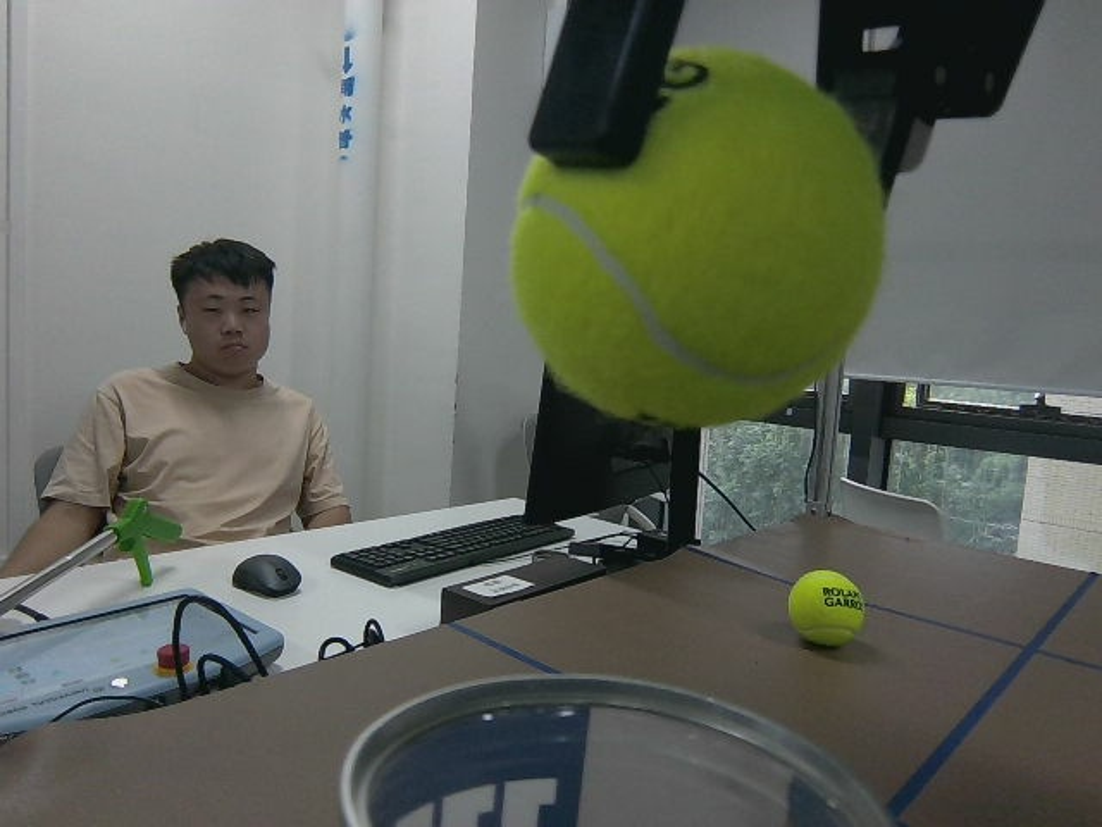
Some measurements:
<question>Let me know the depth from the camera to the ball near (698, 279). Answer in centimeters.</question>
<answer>12.6 centimeters.</answer>
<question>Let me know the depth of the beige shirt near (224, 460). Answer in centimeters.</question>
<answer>159.8 centimeters.</answer>
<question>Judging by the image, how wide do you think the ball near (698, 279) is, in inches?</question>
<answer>2.6 inches.</answer>
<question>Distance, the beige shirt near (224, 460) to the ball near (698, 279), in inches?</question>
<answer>63.9 inches.</answer>
